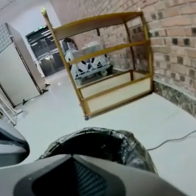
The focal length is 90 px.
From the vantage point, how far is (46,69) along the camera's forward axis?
180.79 inches

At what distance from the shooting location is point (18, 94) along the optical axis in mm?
1690

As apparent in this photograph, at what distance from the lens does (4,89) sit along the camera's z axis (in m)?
1.527

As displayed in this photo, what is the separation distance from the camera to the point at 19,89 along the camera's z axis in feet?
5.441

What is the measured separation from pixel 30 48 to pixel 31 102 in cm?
436.0

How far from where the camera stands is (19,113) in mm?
1062

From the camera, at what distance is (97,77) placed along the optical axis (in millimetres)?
1719

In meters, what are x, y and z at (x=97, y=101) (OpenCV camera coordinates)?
(-0.004, 0.027, 0.704)

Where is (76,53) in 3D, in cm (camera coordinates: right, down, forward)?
(-29.8, -67.0, 129.9)

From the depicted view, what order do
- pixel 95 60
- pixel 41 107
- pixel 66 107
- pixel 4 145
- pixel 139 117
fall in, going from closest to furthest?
1. pixel 4 145
2. pixel 139 117
3. pixel 66 107
4. pixel 41 107
5. pixel 95 60

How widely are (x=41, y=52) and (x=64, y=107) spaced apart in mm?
4957

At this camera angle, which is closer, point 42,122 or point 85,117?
point 85,117

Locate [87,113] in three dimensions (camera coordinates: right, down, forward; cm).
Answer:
(-7.9, 12.4, 71.8)

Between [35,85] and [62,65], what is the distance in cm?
342.7

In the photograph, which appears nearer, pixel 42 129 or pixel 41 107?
pixel 42 129

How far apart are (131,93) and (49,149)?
728 mm

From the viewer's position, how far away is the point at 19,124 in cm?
92.0

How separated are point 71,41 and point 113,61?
9.577ft

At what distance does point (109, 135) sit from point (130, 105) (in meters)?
0.629

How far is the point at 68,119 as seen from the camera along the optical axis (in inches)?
32.13

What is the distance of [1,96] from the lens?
820 millimetres

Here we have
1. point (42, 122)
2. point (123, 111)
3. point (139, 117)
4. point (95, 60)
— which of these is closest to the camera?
point (139, 117)

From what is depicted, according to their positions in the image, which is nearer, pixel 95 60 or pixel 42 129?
pixel 42 129
